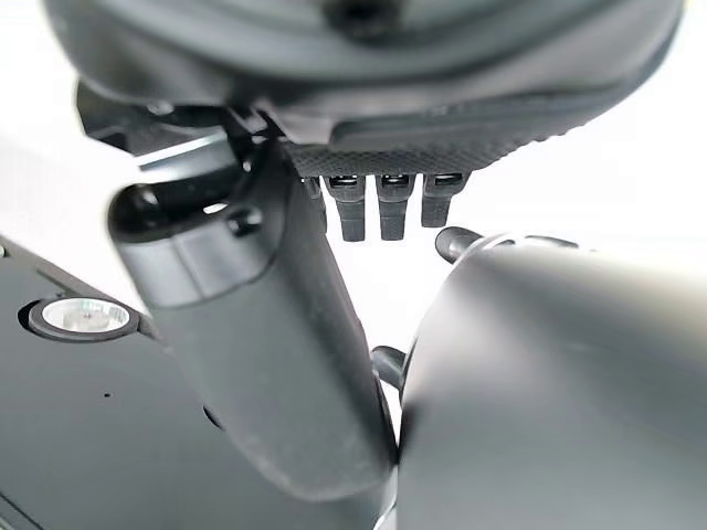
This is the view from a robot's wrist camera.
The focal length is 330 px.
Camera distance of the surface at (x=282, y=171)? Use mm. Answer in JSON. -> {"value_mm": 65}
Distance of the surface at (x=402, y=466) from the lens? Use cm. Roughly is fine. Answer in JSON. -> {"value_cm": 9}
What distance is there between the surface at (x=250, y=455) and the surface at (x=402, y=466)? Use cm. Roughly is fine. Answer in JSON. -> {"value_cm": 4}
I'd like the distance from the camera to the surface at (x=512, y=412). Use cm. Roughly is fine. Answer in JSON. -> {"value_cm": 7}
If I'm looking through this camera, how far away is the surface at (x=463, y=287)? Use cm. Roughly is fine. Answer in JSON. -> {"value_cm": 10}
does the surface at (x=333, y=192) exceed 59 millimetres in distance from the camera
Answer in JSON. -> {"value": true}
